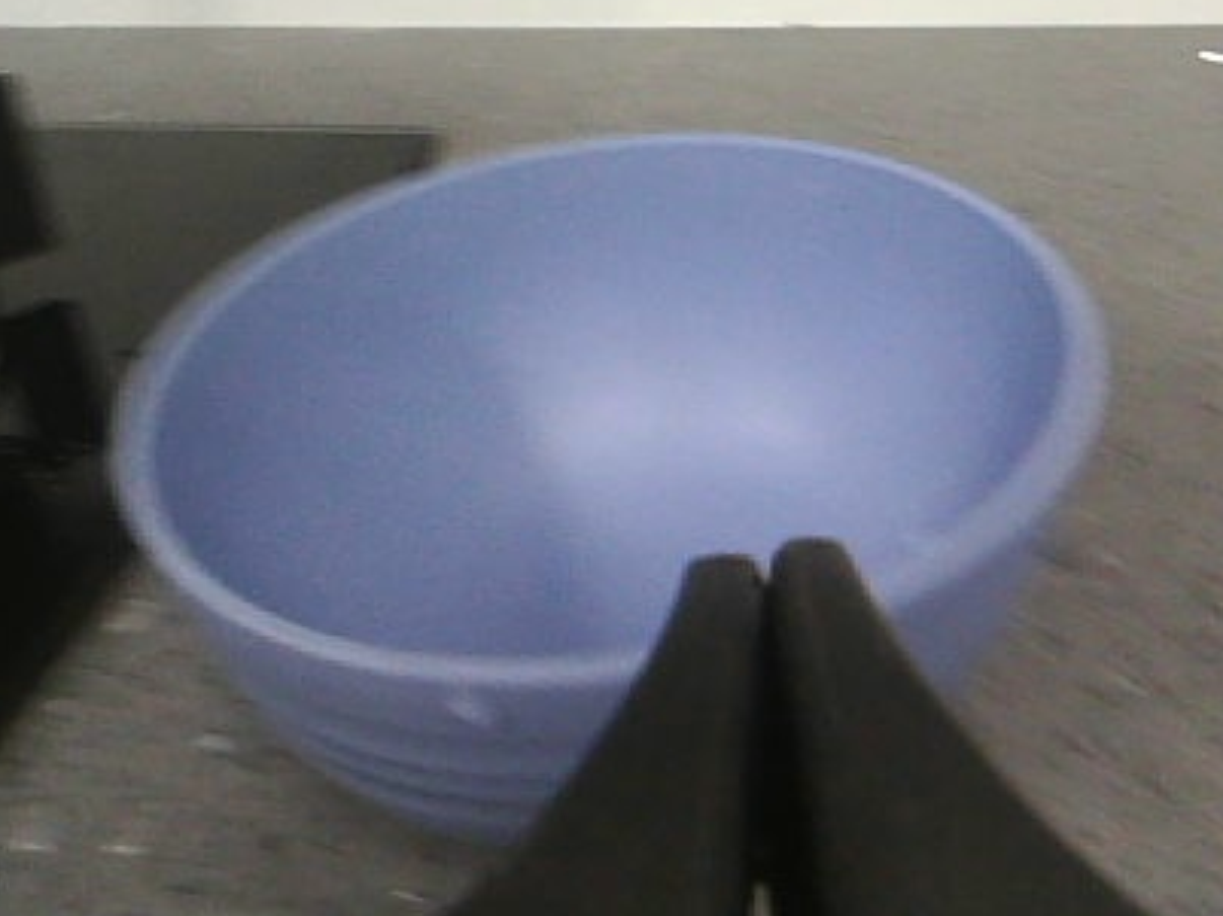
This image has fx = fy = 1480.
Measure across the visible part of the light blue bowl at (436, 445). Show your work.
Physical span ≈ 14.2 cm
Opposite edges: (189, 600), (1083, 292)
Apparent span = √((1083 - 189)² + (600 - 292)²) = 946 px
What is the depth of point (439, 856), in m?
0.240
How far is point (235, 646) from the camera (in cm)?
19.0
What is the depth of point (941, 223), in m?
0.273
